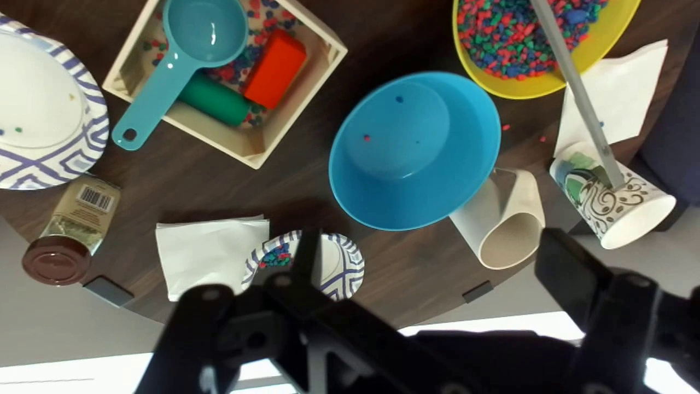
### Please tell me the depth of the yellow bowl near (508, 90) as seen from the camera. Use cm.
37.8 cm

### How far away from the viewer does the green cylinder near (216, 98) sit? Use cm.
34.8 cm

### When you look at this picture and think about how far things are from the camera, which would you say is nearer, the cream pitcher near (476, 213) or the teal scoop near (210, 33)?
the teal scoop

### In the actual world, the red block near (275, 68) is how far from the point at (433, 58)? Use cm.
16.3 cm

